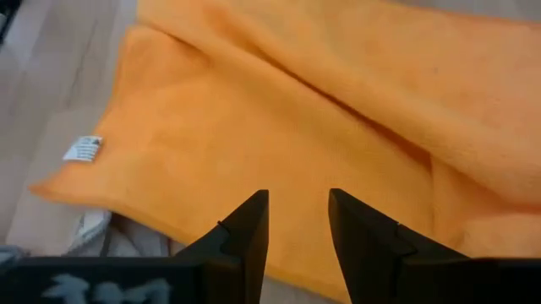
From the end effector fingertips to the small sewn label it is 17.6 cm.
The orange cloth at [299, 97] lies roughly 9.4 cm from the fingertips.
